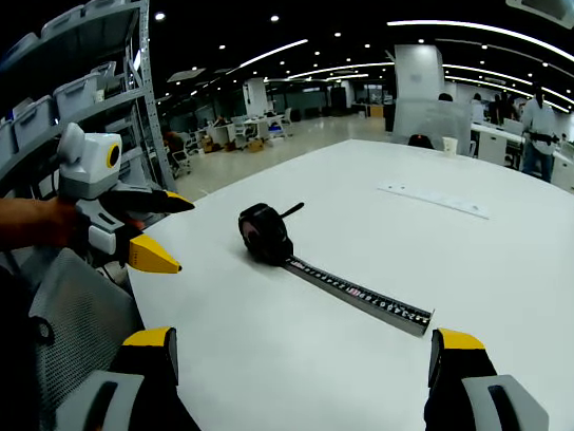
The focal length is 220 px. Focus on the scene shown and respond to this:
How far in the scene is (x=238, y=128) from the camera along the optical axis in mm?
4884

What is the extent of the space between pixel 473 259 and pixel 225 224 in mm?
496

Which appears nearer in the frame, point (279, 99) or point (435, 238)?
point (435, 238)

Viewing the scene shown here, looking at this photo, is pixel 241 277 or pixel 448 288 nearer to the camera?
pixel 448 288

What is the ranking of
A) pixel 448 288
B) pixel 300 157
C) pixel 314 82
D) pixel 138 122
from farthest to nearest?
pixel 314 82 → pixel 138 122 → pixel 300 157 → pixel 448 288

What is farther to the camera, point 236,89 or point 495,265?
point 236,89

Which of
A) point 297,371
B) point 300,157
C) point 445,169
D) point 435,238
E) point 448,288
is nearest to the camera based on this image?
point 297,371

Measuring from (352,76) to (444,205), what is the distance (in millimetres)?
6107

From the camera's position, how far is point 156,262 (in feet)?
0.512

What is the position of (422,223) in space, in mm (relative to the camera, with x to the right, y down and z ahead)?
(254, 14, 365)

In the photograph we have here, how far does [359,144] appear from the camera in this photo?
3.179ft

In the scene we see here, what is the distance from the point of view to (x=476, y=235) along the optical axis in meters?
0.301

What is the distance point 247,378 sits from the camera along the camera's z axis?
0.606 feet

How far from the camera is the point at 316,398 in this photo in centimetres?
15.6

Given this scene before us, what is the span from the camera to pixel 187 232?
0.496 m

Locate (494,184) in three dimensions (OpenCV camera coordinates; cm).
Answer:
(62.3, -10.2, 45.4)

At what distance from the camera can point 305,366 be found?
19.0cm

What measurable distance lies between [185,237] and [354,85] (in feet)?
20.447

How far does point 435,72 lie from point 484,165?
431.8 cm

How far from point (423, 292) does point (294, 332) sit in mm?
171

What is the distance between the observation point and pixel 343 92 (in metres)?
5.159

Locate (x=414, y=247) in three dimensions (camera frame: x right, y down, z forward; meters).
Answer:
(0.203, 0.051, 0.314)

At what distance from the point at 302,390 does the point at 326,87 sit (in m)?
6.401
